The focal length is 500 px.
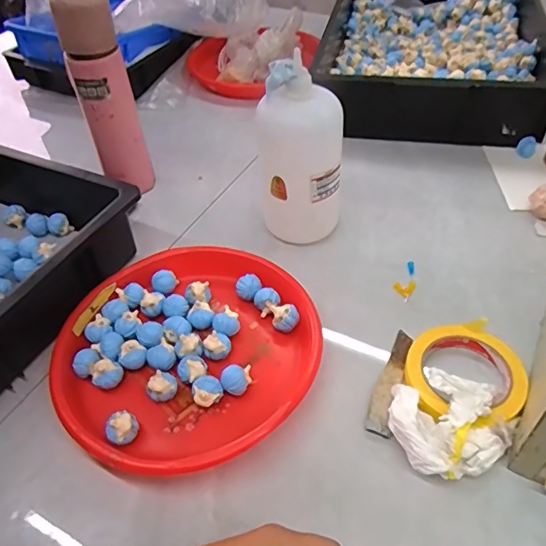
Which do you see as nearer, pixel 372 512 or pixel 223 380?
pixel 372 512

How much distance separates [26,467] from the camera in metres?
0.429

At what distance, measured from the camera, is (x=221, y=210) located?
0.672 m

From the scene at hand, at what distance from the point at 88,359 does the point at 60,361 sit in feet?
0.086

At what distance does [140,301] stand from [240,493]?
8.90 inches

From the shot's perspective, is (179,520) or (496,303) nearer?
(179,520)

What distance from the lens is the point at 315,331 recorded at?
0.486m

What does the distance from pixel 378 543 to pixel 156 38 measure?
850 millimetres

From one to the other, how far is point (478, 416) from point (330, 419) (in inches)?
4.90

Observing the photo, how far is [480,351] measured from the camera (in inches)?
19.18

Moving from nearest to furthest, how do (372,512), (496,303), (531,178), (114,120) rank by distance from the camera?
(372,512) → (496,303) → (114,120) → (531,178)

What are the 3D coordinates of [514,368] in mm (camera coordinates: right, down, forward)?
(221, 87, 457)

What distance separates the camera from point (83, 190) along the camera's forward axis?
2.451 feet

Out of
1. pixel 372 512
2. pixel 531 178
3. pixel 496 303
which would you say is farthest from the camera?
pixel 531 178

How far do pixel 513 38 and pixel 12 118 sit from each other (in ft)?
3.008

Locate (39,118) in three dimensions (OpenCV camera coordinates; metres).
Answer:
(-0.444, -0.293, 0.949)

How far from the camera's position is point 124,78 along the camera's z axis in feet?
1.933

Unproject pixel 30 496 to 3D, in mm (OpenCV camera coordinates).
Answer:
(-203, 187, 417)

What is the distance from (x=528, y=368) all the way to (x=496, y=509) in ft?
0.496

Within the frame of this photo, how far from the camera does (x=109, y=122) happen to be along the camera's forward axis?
616 mm

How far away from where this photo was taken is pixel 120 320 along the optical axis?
515mm

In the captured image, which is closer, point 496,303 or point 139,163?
point 496,303

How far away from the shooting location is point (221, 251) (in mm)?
553
